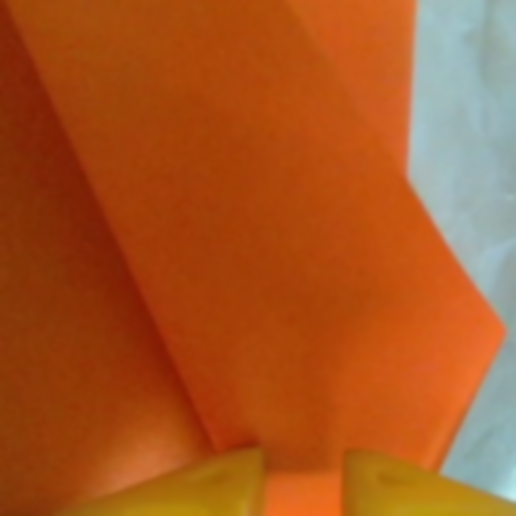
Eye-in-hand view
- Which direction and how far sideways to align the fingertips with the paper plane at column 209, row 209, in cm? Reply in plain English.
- The side-to-side move that centers the gripper on the paper plane at column 209, row 209 is 1.3 cm to the left.
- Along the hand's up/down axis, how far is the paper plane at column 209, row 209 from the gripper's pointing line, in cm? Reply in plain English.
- Measured in the wrist cam image, the paper plane at column 209, row 209's vertical distance from the end effector's aim line is 4.5 cm up.
